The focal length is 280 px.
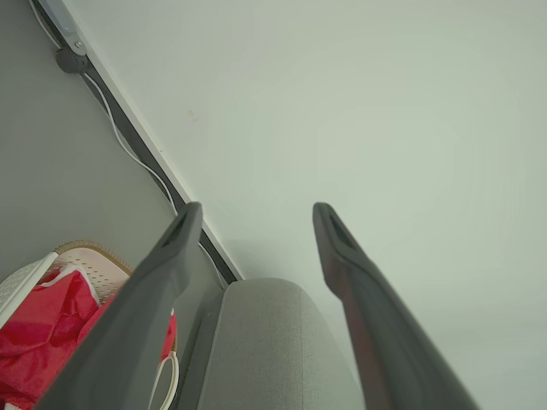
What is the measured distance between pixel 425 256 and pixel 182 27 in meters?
0.818

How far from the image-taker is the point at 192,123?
24.40 inches

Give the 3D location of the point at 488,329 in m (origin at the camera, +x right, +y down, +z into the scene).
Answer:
(0.702, 0.408, 0.953)

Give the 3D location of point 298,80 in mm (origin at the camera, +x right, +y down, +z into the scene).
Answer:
(50, -249, 552)

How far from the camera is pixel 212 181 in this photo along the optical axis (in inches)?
28.21

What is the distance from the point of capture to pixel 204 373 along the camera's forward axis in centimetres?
58.1

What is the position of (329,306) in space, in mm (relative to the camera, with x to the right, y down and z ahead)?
(195, 357, 1002)

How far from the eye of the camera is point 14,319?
0.287 m

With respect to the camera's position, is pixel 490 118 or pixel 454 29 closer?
pixel 454 29

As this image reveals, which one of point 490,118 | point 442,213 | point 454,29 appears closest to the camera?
point 454,29

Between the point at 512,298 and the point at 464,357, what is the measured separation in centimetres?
38.2

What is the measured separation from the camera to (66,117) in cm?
49.4

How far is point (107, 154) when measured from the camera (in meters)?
0.574

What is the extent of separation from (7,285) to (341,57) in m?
0.619

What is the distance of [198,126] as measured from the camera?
2.043ft

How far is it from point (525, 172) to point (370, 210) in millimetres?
327

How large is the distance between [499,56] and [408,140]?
0.202 m

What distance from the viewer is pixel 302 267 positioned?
2.914 feet

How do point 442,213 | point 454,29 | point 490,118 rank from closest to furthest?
point 454,29 < point 490,118 < point 442,213

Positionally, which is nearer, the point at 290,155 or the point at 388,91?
the point at 388,91

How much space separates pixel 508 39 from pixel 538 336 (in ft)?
3.113

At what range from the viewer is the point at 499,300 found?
862mm

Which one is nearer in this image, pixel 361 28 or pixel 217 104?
pixel 361 28
